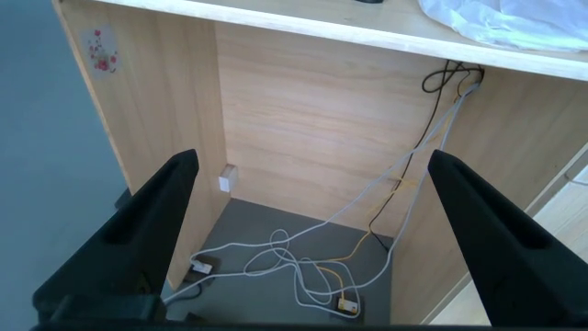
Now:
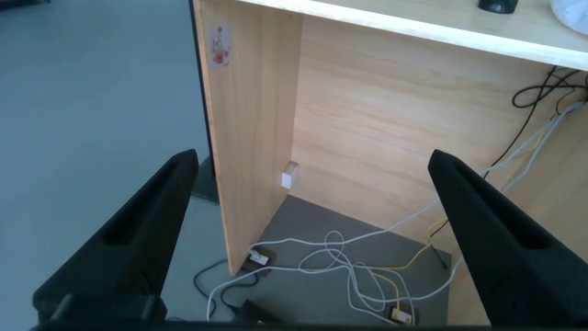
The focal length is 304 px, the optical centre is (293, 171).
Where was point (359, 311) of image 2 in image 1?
[307, 307]
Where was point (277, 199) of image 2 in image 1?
[217, 204]
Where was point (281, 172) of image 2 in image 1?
[217, 176]
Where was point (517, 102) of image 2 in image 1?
[426, 87]
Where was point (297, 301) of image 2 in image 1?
[243, 305]
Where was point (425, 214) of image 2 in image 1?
[361, 201]
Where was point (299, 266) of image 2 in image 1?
[245, 269]
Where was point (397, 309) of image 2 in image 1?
[342, 299]
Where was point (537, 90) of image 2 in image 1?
[441, 75]
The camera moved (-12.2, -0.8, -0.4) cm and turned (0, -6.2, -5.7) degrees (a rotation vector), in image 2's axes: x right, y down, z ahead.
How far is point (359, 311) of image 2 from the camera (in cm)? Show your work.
Match in image 1: (307, 307)
Lens distortion: small
Corrected for the turn = (307, 307) rotated by (0, 6.2, 5.7) degrees = (326, 311)
Disparity in x = 326 - 359 = -33 px
Pixels from centre = 326 - 293 = 33 px
Depth = (focal length * move right - pixels from centre * move ahead) / disparity = (304 * (-12.2) - 33 * (-0.4)) / (-33) = (-3708.8 - (-13.2)) / (-33) = -3695.6 / (-33) = 112.0 cm
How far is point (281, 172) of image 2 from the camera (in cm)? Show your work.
Match in image 1: (217, 176)
Lens distortion: small
Corrected for the turn = (217, 176) rotated by (0, 6.2, 5.7) degrees = (251, 170)
Disparity in x = 251 - 281 = -30 px
Pixels from centre = 251 - 293 = -42 px
Depth = (focal length * move right - pixels from centre * move ahead) / disparity = (304 * (-12.2) - (-42) * (-0.4)) / (-30) = (-3708.8 - 16.8) / (-30) = -3725.6 / (-30) = 124.2 cm
